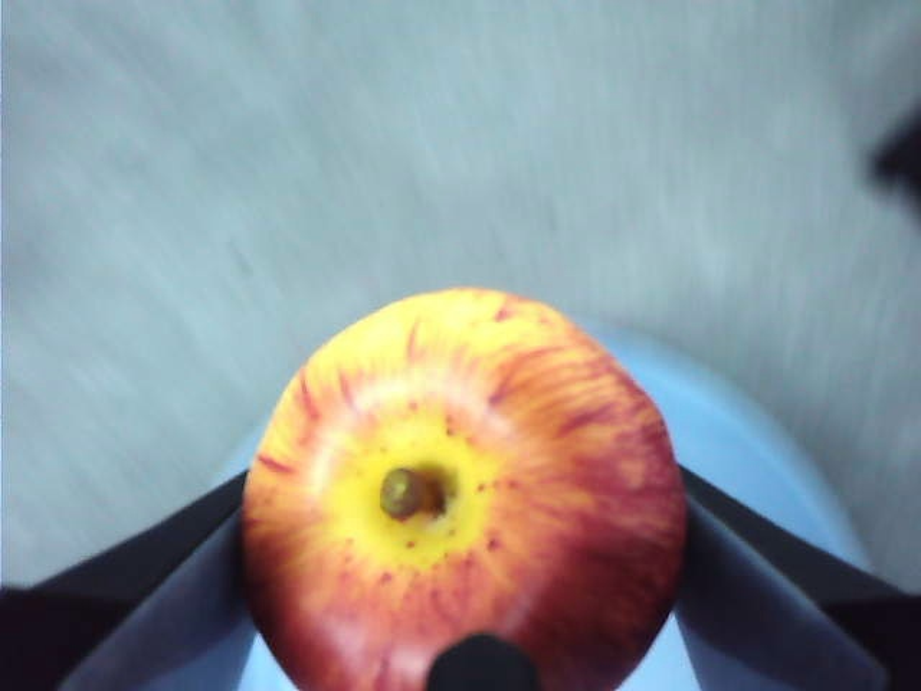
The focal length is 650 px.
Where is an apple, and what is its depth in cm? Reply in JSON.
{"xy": [465, 474], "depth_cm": 8.5}
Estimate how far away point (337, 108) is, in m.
0.267
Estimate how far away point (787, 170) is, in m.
0.259
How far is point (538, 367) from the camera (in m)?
0.089
